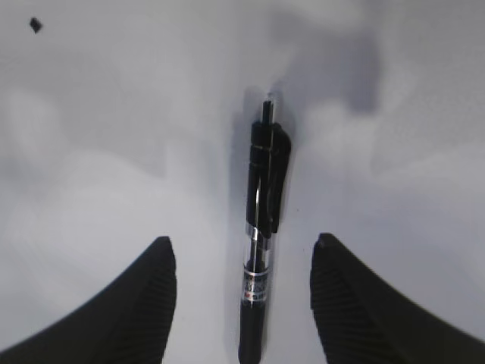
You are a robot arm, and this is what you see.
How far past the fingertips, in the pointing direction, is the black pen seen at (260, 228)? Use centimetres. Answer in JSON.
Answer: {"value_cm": 3.1}
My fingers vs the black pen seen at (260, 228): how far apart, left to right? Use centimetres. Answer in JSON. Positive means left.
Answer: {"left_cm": -0.9}
